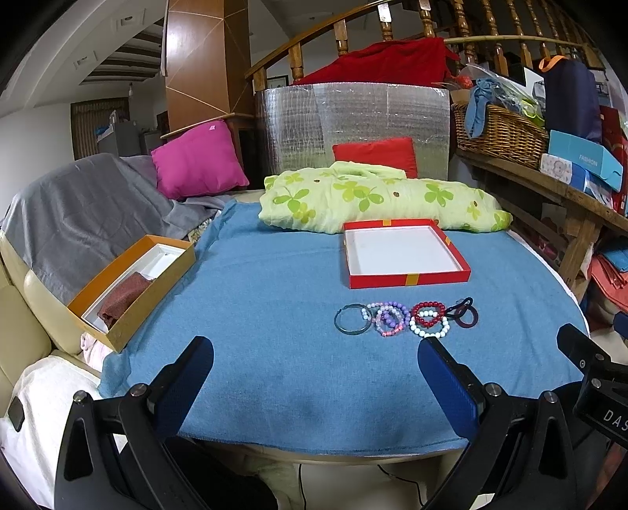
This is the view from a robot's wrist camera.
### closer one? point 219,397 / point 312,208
Point 219,397

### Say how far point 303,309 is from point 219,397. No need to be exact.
About 214mm

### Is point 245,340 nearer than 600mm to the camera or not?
Yes

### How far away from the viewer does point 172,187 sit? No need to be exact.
About 800mm

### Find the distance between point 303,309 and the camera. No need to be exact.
About 433mm

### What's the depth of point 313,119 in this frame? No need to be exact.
About 1073mm

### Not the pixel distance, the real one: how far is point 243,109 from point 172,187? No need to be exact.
About 583mm

